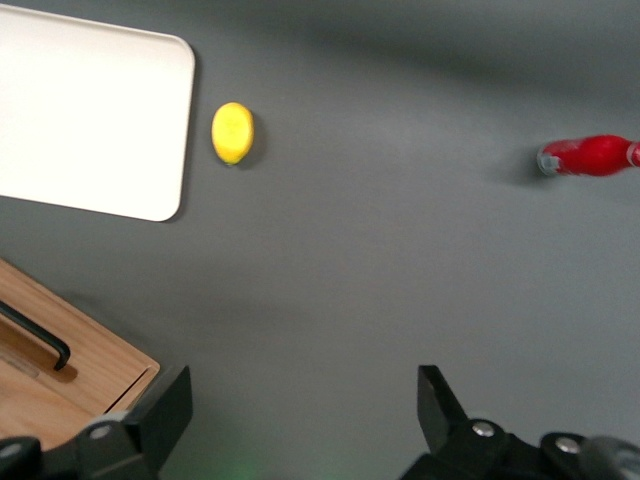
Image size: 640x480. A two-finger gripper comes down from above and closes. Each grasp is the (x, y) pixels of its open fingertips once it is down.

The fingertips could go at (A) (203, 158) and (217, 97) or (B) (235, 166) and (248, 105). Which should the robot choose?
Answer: B

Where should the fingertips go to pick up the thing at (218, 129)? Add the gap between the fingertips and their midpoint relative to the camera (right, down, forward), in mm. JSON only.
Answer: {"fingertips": [[211, 133], [262, 136]], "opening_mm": 75, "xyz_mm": [-130, -156, 571]}

